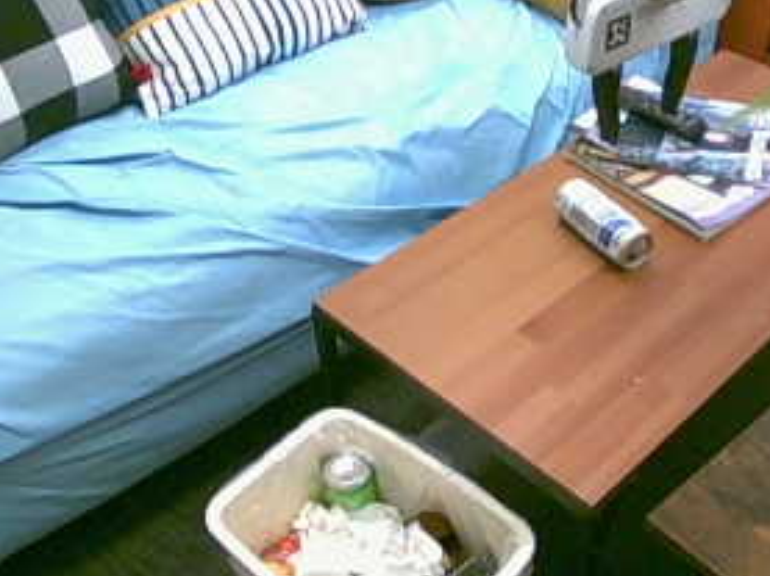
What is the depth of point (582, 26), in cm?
98.3
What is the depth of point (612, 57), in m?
1.01
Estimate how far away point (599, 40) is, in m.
0.99
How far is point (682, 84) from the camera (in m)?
1.12
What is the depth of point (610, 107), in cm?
106.2
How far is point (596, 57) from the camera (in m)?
1.00
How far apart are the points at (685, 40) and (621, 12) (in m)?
0.12
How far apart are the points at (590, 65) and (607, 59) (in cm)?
2.1
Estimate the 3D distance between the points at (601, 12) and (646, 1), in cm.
5.8
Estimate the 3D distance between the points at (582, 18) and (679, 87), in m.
0.18
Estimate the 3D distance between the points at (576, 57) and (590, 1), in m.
0.05
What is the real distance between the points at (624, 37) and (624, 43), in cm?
0.6
